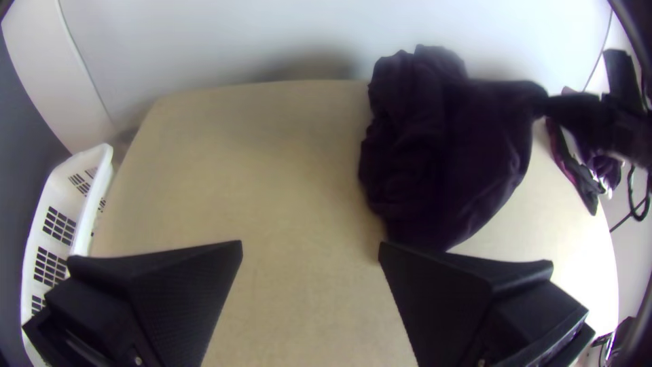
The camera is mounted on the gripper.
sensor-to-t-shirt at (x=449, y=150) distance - 0.24 m
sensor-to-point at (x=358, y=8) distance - 0.39 m
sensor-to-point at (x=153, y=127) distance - 0.39 m
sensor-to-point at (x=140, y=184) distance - 0.31 m
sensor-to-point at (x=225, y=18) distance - 0.39 m
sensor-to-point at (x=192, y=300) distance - 0.06 m
